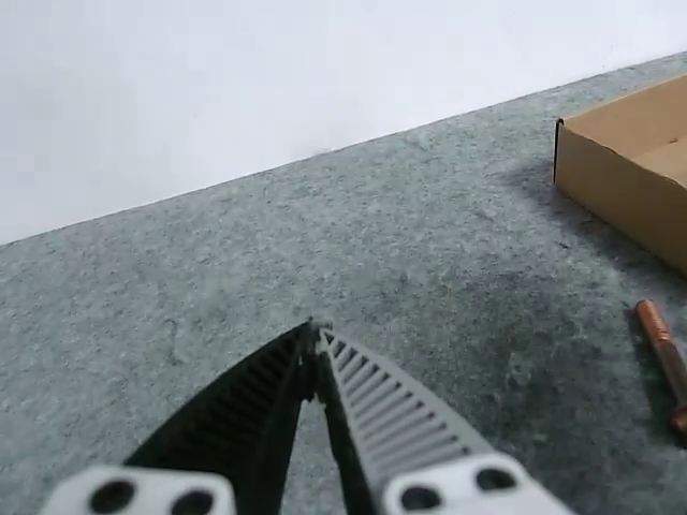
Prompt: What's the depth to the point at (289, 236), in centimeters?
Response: 36.3 centimeters

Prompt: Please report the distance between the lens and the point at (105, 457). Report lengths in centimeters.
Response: 24.4 centimeters

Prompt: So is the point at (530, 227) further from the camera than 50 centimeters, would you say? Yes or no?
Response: no

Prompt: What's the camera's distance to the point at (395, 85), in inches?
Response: 17.0 inches

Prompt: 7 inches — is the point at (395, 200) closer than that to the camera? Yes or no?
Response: no

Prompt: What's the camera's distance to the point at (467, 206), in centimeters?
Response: 34.2 centimeters

